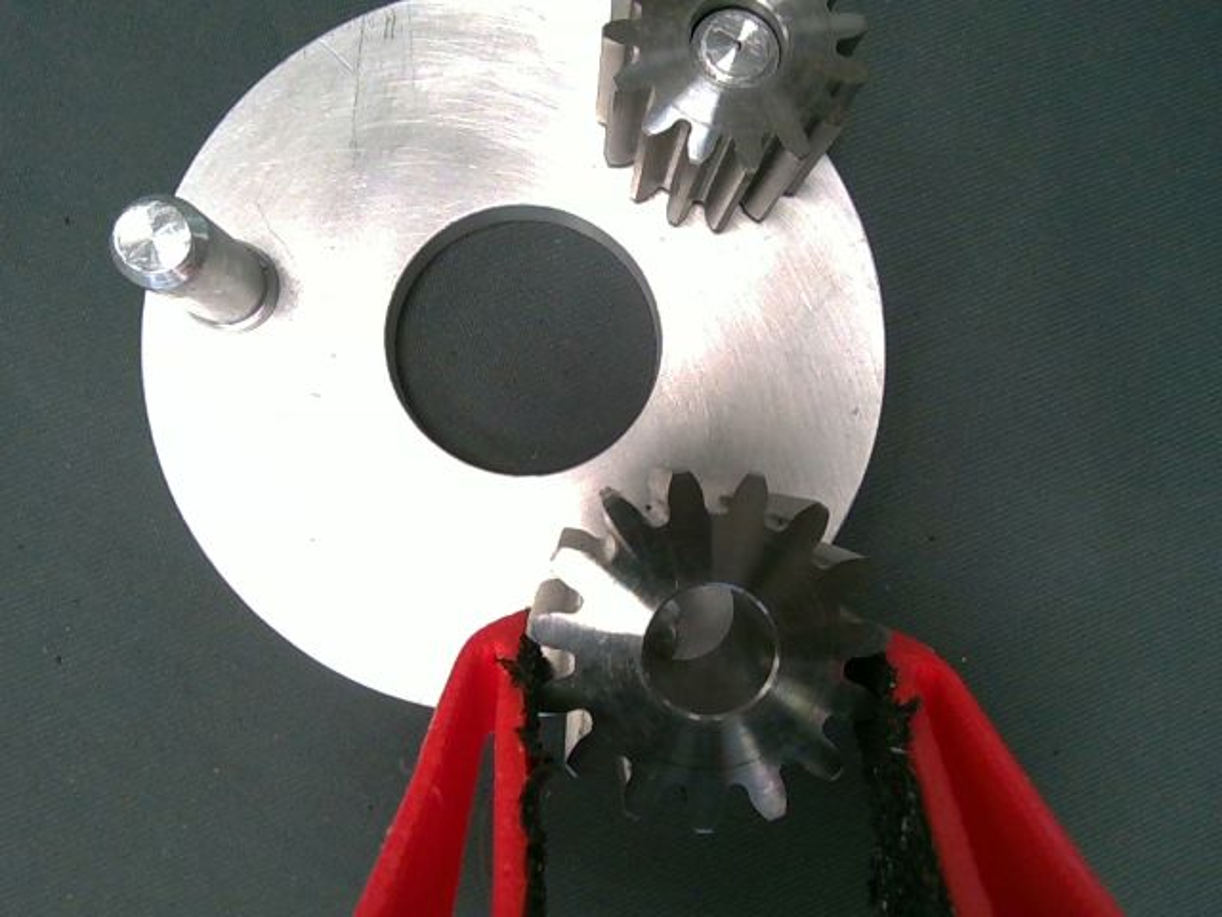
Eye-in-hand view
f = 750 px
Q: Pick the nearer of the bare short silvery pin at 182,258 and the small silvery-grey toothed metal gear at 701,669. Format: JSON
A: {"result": "small silvery-grey toothed metal gear"}
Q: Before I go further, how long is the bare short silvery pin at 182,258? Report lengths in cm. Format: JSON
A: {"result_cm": 2.6}
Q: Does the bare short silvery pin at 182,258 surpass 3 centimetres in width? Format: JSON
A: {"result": false}
